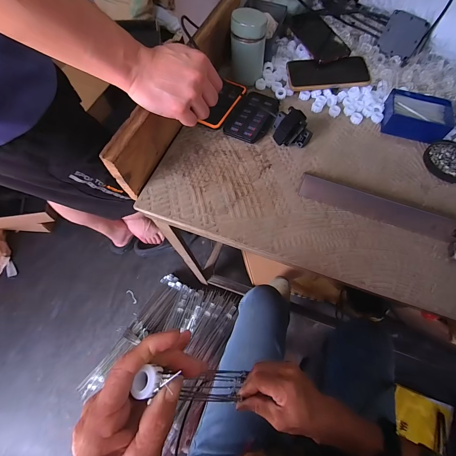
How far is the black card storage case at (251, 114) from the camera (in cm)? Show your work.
Edge pixels: (261, 93), (241, 140)
True span: about 9.8 cm
Span in pixels = sqrt((261 - 241)^2 + (140 - 93)^2) = 51 px
Focal length: about 260 px
Distance = focal length * true span / span in pixels = 260 * 9.8 / 51 = 50.0 cm
